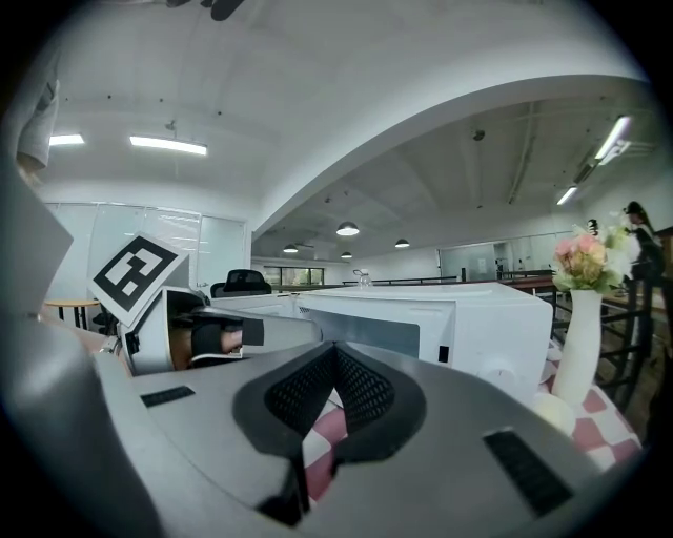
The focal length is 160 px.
Q: Pixel (305, 266) vs pixel (440, 169): is the first one farther from the camera?
[1] No
[2] Yes
A: [2] Yes
Q: As seen in the photo, which lies farther from the camera: pixel (272, 264) or pixel (320, 197)?
[1] pixel (320, 197)
[2] pixel (272, 264)
A: [2] pixel (272, 264)
Q: How much more depth does pixel (321, 256) have than pixel (311, 306)?
[1] 2.32 metres
[2] 1.07 metres
[3] 5.04 metres
[4] 0.49 metres
A: [3] 5.04 metres
Q: Estimate the camera's range to pixel (466, 203).
[1] 3.36 metres
[2] 5.98 metres
[3] 10.64 metres
[4] 1.89 metres
A: [1] 3.36 metres
Q: Tell me the distance between pixel (466, 203) and pixel (320, 197).
[1] 3.81 metres
[2] 0.89 metres
[3] 1.84 metres
A: [1] 3.81 metres
